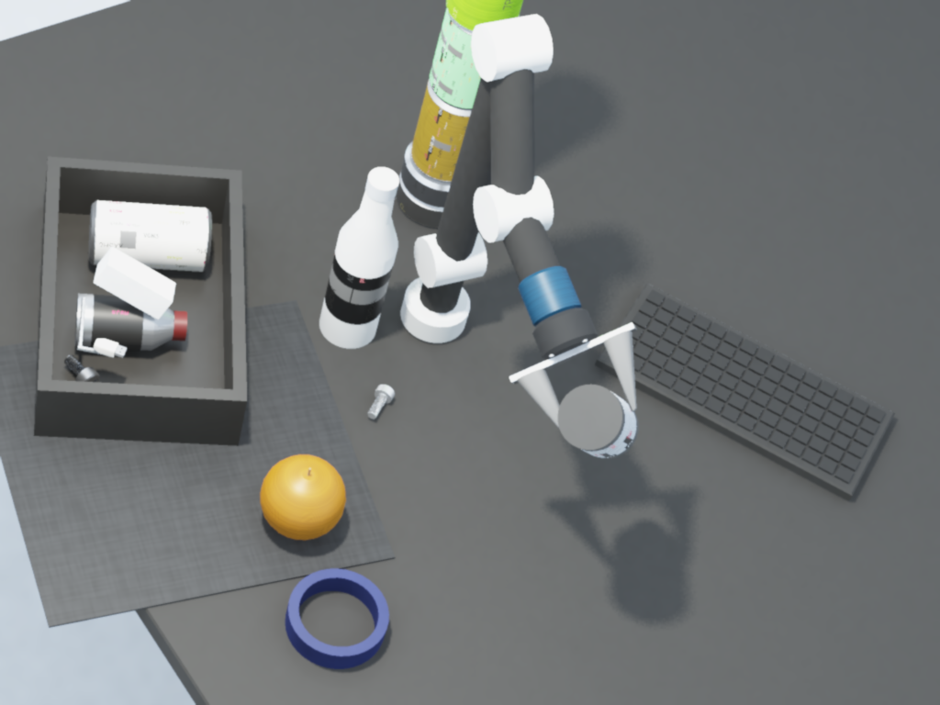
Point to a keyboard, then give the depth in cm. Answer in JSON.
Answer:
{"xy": [752, 392], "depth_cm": 247.5}

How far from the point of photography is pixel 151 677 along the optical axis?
9.735 ft

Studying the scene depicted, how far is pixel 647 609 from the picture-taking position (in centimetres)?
229.6

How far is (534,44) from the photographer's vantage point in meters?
2.136

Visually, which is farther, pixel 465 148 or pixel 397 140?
pixel 397 140

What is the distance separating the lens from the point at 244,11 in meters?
2.698

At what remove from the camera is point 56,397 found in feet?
7.326

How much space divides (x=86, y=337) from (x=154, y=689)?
77.6 centimetres

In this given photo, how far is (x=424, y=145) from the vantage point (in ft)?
8.101

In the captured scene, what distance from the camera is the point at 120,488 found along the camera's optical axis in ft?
7.417

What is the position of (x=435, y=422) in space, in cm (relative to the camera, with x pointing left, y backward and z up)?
(3.5, -238.7, -7.2)

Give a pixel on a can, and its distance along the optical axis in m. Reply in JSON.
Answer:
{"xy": [151, 234], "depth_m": 2.382}

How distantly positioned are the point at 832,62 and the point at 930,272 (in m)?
0.331

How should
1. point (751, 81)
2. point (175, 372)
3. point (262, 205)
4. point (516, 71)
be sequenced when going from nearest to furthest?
point (516, 71) → point (175, 372) → point (262, 205) → point (751, 81)

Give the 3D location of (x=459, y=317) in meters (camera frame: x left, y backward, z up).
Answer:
(0.011, -2.433, 0.037)

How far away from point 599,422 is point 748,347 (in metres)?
0.465

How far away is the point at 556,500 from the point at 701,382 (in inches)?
8.87

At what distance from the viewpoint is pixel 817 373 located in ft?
8.232

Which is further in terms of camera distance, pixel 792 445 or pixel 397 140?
pixel 397 140
